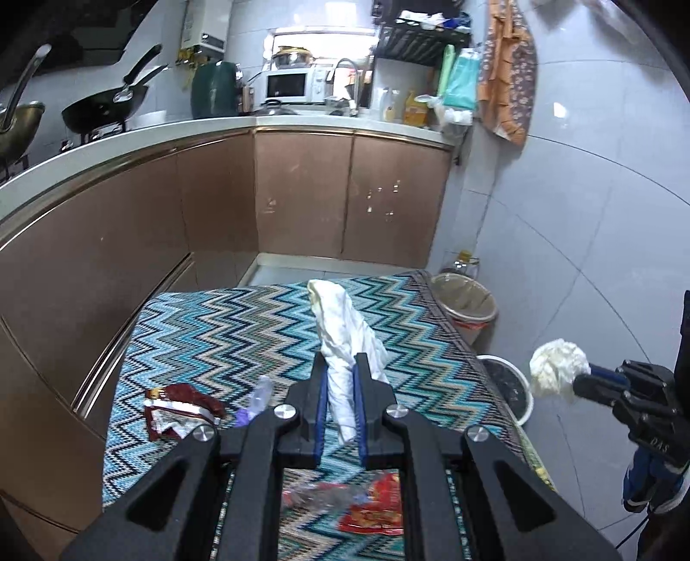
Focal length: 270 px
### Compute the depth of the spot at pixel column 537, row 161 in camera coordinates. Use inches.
Roughly 23.9 in.

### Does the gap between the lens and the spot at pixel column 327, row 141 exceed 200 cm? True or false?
False.

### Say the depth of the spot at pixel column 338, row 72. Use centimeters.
Roughly 122.3 cm.

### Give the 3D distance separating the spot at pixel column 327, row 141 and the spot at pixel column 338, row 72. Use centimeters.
Roughly 71.7 cm.

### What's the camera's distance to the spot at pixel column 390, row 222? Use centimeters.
Roughly 125.0 cm.

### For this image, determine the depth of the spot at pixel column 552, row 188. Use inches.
Roughly 21.8 in.

